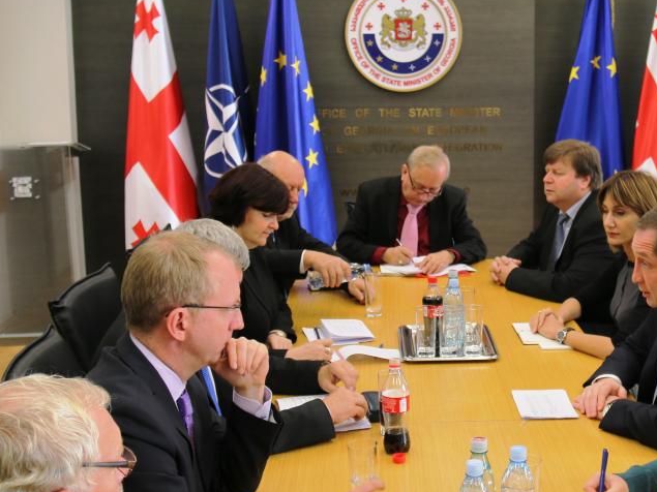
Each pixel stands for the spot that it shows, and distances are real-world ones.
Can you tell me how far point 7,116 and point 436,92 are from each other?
268 cm

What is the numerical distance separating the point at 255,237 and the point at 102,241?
3194mm

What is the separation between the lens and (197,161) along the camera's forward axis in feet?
22.3

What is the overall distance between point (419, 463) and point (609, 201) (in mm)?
1546

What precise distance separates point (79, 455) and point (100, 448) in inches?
2.4

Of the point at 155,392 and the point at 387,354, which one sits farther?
the point at 387,354

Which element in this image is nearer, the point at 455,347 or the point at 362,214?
the point at 455,347

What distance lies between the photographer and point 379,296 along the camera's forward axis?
14.6ft

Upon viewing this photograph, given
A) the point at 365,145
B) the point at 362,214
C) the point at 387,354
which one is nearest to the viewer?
the point at 387,354

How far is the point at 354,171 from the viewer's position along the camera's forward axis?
656 centimetres

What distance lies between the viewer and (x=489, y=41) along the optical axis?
6396 mm

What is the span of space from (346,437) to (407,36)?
401 centimetres

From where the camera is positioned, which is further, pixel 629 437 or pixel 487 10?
pixel 487 10

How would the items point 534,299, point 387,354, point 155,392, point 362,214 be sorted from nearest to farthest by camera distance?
point 155,392 → point 387,354 → point 534,299 → point 362,214

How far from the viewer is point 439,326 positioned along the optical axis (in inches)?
144

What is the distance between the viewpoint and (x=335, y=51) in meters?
6.46

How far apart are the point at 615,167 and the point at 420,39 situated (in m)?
1.46

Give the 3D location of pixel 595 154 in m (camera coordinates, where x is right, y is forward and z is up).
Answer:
(1.21, 4.64, 0.42)

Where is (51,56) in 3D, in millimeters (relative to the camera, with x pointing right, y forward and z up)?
(-1713, 6531, 1174)

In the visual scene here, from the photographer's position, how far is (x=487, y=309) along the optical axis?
430cm

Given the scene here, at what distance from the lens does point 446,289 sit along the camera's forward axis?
420 cm

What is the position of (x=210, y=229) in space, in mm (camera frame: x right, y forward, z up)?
(-356, 3155, 48)

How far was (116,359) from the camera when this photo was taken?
7.74ft
